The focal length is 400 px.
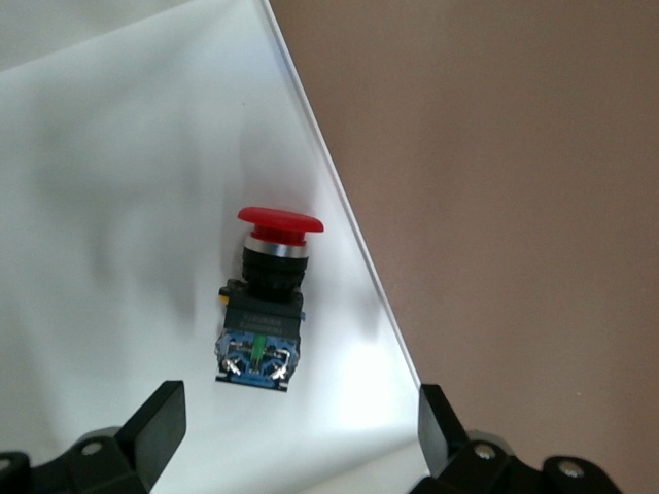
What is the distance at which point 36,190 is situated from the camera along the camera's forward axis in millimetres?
188

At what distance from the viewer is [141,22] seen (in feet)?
0.602

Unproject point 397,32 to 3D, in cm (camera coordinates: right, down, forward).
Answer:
(3.4, -11.3, 20.7)

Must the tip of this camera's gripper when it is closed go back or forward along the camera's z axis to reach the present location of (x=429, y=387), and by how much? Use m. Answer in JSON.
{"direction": "back", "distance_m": 0.025}

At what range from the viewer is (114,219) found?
0.191 m

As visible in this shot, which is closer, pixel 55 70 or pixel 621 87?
pixel 55 70

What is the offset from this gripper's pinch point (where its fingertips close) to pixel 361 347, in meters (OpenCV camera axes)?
(0.026, -0.011, 0.035)

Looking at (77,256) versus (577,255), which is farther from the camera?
(577,255)

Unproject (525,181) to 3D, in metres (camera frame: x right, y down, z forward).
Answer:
(0.108, -0.037, 0.221)

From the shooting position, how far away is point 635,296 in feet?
0.776

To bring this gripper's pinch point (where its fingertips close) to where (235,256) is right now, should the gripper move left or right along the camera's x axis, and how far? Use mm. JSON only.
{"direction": "left", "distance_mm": 36}

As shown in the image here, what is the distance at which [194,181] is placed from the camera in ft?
0.628

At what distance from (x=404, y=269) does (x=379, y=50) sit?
0.117 meters

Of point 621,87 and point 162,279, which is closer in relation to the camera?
point 162,279

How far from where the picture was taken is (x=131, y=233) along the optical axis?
0.628 feet

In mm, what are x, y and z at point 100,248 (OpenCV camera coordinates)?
(-112, 0, 191)

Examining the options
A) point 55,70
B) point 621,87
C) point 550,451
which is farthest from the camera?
point 550,451

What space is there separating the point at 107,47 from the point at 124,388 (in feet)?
0.535

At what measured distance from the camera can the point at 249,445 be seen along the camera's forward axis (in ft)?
0.651

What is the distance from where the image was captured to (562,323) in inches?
9.23

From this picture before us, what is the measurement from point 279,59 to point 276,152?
0.045 m

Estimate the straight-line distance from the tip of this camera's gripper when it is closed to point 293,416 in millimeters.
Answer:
43

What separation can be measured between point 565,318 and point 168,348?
8.76 inches

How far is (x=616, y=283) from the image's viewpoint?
0.234 metres

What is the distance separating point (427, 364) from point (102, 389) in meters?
0.172

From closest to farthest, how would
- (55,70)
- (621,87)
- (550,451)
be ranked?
(55,70)
(621,87)
(550,451)

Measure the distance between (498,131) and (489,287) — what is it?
0.286ft
